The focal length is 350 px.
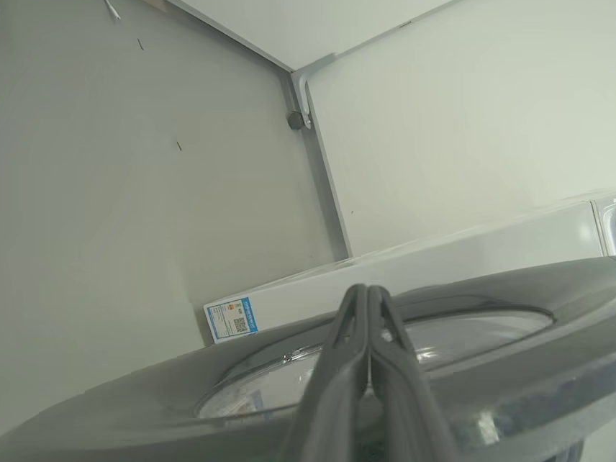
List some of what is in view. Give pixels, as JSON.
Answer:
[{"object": "white wall panel", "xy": [512, 109]}]

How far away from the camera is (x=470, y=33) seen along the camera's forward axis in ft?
2.74

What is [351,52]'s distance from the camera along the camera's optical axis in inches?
38.14

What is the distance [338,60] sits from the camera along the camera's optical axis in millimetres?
987

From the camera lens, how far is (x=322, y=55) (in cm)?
98.9

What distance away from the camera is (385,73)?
929 millimetres

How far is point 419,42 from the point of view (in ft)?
2.90

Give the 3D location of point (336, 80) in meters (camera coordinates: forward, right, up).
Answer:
(0.994, 0.082, 0.412)

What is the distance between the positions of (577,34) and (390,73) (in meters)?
0.44

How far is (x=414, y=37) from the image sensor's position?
89.0 cm

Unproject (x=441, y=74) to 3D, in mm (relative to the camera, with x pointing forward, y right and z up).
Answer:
(868, 336, 394)

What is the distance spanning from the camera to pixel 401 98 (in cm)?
91.6
